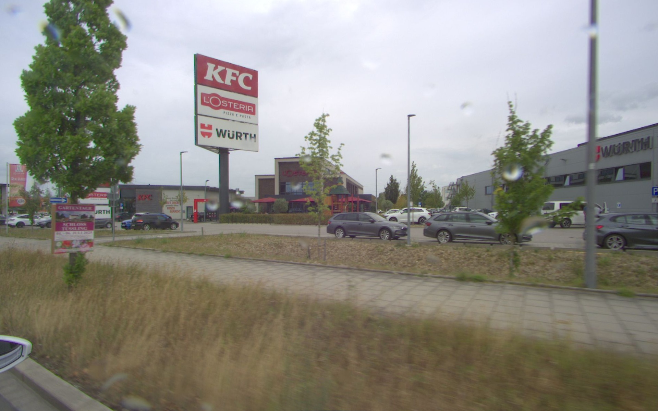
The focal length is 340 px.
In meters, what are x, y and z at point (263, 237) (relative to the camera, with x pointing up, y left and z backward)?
(-1.49, 4.00, -20.50)

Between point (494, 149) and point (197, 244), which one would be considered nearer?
point (494, 149)

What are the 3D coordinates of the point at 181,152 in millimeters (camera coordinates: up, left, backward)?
(4397, 11352, -25890)

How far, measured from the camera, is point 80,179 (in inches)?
235

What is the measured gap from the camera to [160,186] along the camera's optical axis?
6195 centimetres

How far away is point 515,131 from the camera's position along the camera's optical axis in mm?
10044

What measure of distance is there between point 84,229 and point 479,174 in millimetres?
53522

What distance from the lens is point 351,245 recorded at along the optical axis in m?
16.9

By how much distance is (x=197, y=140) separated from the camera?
40302 mm

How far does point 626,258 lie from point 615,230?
4.32ft

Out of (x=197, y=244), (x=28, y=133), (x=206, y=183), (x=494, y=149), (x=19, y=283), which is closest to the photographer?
(x=28, y=133)

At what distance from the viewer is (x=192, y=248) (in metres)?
13.2

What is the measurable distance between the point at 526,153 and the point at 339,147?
21.5 feet

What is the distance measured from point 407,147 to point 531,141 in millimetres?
6949

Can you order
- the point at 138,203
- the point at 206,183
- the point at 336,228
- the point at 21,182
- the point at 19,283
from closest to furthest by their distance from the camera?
the point at 19,283, the point at 336,228, the point at 21,182, the point at 206,183, the point at 138,203

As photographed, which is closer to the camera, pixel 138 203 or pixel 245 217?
pixel 245 217

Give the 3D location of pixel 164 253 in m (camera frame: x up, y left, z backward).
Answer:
(-1.40, 5.70, -11.65)

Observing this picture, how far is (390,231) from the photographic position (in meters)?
17.3

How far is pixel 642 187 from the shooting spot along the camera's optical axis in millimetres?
24052

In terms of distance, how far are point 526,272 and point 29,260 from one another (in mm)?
15675

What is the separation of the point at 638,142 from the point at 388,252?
22.3 meters

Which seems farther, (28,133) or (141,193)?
(141,193)

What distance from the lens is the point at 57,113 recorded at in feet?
18.7
